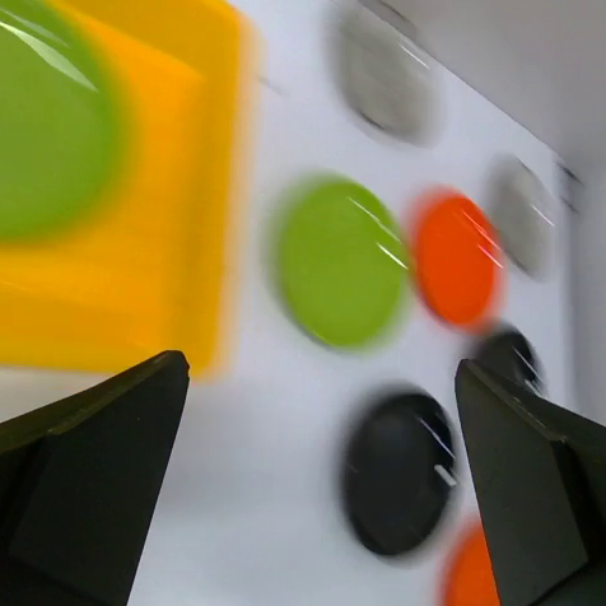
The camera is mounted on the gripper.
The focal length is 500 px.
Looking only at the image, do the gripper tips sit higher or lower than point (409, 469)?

The gripper tips are higher in the image.

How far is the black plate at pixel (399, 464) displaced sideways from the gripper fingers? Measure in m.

Looks like 0.060 metres right.

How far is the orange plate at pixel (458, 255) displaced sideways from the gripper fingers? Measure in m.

Looks like 0.134 metres right.

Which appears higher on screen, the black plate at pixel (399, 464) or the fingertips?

The fingertips are higher in the picture.

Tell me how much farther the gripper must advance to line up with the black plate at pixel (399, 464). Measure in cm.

9.8 centimetres along the approach axis.

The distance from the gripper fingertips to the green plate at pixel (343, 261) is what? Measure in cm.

28.7 centimetres.

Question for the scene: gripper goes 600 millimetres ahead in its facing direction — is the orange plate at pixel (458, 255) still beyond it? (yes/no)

no

